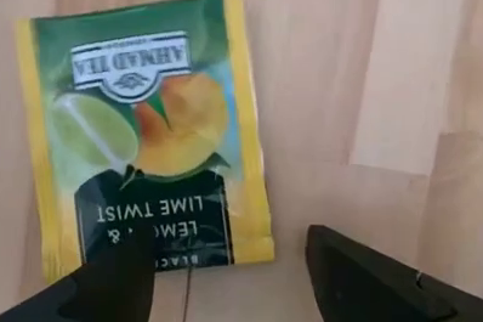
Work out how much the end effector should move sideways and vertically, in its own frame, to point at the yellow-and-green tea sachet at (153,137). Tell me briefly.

Go 2.2 centimetres left and 2.9 centimetres up.

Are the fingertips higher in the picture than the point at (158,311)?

Yes.

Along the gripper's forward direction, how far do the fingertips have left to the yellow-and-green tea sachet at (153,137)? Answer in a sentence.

The approach depth from the fingertips to the yellow-and-green tea sachet at (153,137) is about 0.8 centimetres.

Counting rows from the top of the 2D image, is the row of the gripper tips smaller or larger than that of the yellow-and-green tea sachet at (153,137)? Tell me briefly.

The row number is larger for the gripper tips.

